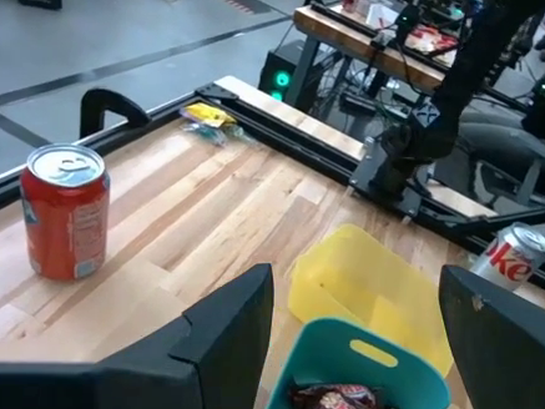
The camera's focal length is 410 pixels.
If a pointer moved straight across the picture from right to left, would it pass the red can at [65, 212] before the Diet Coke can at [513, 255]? no
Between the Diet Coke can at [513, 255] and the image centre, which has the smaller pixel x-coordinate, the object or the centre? the centre
